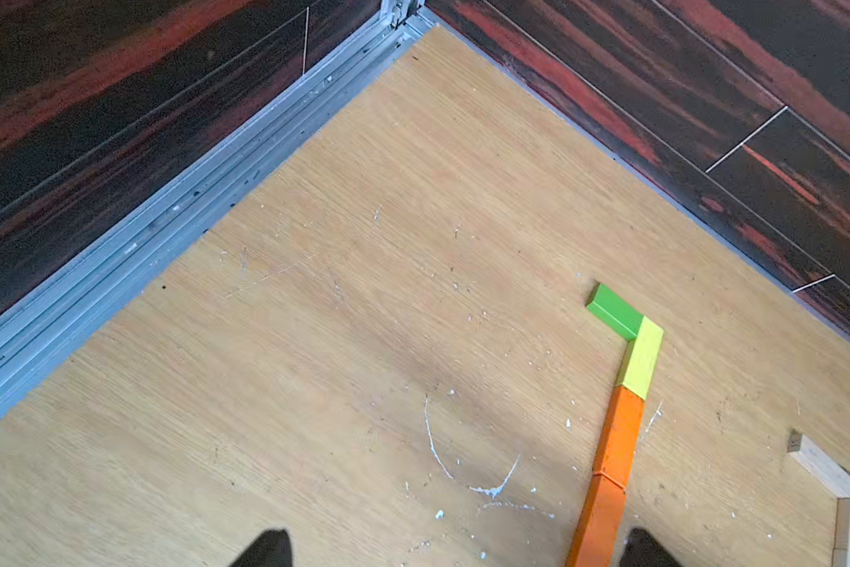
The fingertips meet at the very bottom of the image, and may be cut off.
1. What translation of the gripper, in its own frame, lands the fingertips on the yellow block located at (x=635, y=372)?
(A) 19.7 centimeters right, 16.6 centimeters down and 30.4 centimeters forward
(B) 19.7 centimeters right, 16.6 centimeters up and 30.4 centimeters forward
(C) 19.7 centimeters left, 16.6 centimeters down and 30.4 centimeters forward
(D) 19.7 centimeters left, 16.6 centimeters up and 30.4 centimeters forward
A
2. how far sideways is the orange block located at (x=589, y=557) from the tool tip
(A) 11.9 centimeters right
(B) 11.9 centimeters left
A
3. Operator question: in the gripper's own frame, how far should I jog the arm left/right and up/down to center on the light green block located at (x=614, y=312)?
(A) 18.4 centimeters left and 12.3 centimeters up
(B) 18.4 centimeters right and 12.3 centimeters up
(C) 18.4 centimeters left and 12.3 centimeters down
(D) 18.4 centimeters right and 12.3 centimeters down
D
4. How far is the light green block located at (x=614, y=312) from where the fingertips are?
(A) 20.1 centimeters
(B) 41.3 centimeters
B
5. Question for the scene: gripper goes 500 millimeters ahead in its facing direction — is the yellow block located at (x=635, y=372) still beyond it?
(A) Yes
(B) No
B
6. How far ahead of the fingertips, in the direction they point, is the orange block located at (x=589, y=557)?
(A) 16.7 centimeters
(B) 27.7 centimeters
A
